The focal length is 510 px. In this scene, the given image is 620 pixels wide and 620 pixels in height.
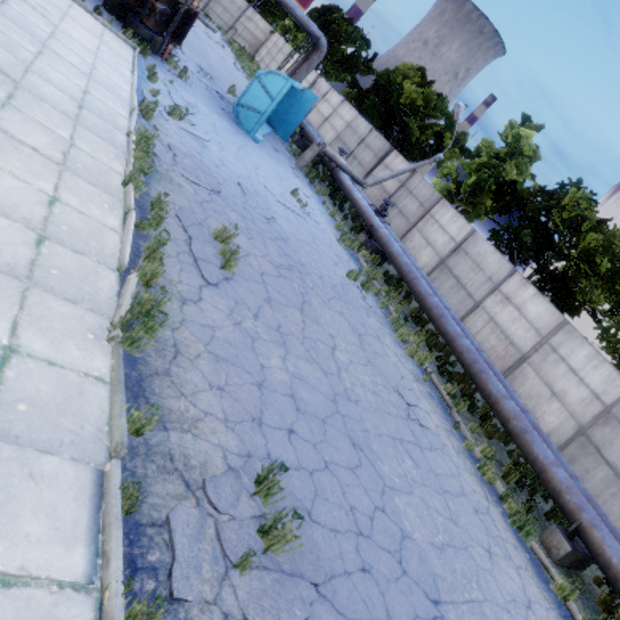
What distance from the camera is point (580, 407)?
14248mm

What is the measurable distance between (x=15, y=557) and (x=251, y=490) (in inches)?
97.5

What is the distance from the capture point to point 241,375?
24.2 feet

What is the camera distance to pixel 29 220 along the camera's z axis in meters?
6.48

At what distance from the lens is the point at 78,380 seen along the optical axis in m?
5.29

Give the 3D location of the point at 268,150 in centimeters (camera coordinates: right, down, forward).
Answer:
(-167, -673, 2104)

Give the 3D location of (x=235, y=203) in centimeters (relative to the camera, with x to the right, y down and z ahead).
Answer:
(-180, -270, 1270)

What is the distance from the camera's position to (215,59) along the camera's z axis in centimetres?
3001

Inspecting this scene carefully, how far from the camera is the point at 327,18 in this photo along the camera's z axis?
41.6m

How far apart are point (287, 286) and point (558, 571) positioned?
812 cm

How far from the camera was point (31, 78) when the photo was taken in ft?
30.8

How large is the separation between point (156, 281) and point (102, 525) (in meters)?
3.43

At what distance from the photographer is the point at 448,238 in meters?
20.7

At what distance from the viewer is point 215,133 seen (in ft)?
54.3

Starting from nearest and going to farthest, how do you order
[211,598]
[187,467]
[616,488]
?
[211,598] → [187,467] → [616,488]

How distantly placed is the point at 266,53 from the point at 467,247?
3787cm

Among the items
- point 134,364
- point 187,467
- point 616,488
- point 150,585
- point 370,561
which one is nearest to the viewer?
point 150,585

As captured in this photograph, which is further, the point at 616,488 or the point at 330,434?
the point at 616,488

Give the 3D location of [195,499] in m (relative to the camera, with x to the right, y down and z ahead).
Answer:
(-1.05, 1.77, 5.26)

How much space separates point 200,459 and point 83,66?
405 inches

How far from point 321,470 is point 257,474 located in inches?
54.1

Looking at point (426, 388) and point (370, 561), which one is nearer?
point (370, 561)

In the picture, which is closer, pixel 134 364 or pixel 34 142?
pixel 134 364
